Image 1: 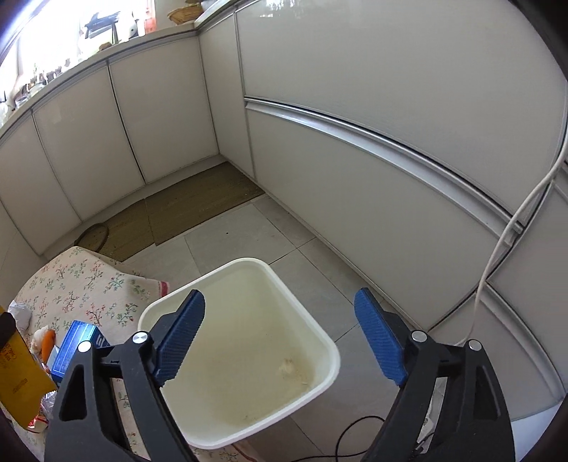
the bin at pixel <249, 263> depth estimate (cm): 32
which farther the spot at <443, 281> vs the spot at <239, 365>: spot at <239, 365>
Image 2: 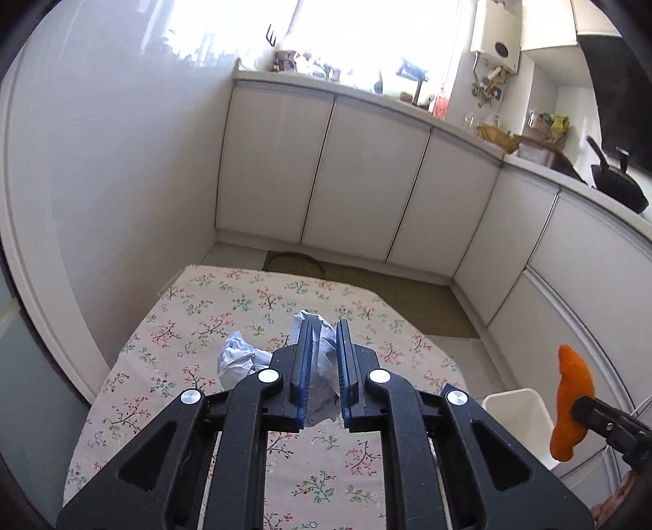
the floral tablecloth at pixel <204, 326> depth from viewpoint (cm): 38
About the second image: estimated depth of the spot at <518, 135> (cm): 70
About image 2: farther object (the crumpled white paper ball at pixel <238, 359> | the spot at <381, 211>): spot at <381, 211>
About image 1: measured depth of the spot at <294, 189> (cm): 60
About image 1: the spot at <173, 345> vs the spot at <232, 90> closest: spot at <173, 345>
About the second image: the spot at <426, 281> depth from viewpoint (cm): 124
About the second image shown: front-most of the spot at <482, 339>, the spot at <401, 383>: spot at <401, 383>
